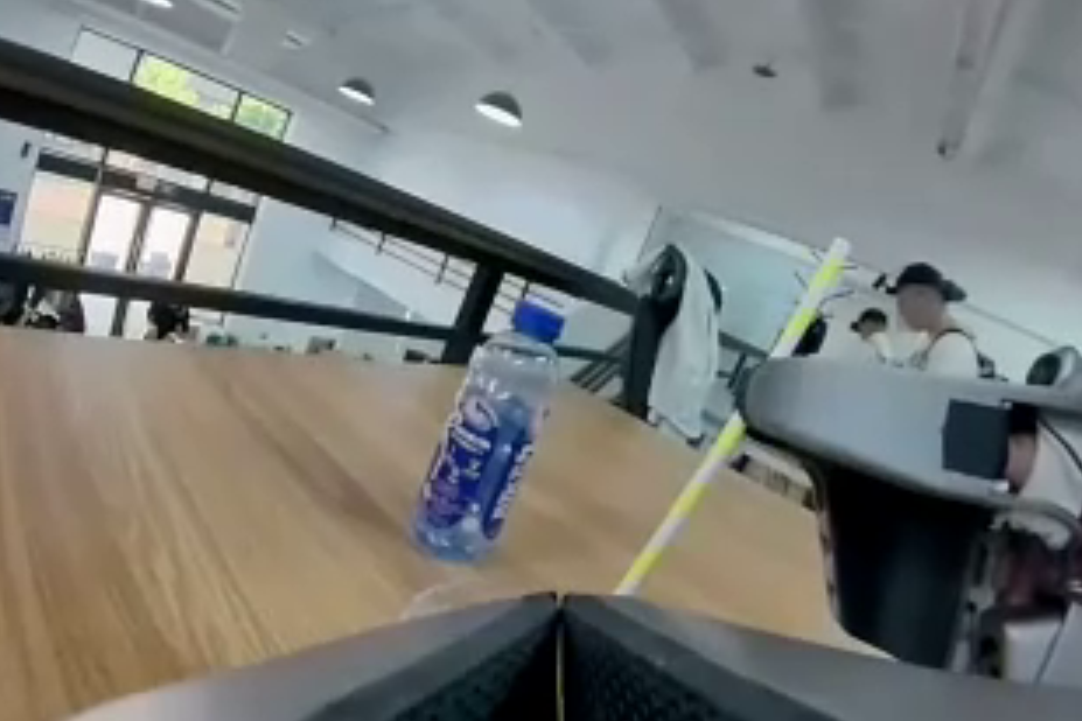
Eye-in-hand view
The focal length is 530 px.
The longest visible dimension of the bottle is 21.4 cm.
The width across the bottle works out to 6.2 cm.
